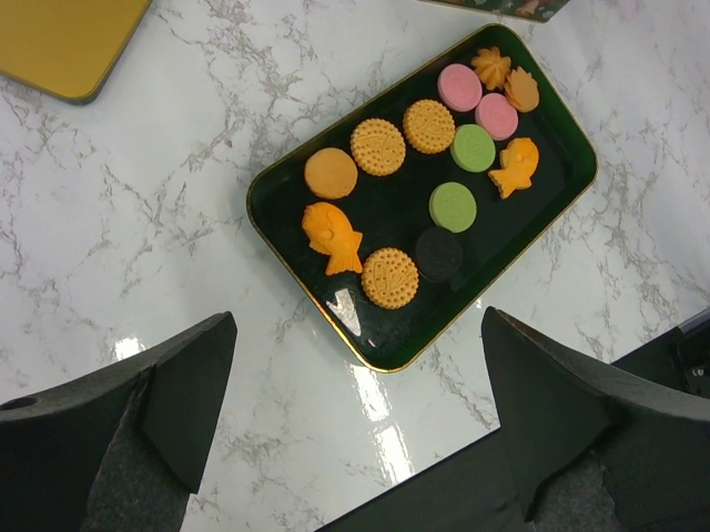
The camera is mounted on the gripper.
To nest the orange fish cookie @ column 326, row 226 onto the black round cookie @ column 437, row 249, which horizontal direction must the orange fish cookie @ column 326, row 226 move as the camera sees it: right or left?
right

The arm sets a ruler down so it separates the black round cookie @ column 437, row 249 from the orange fish cookie @ column 326, row 226. Which side of the ruler is the orange fish cookie @ column 326, row 226 on in the image, right or left?
left

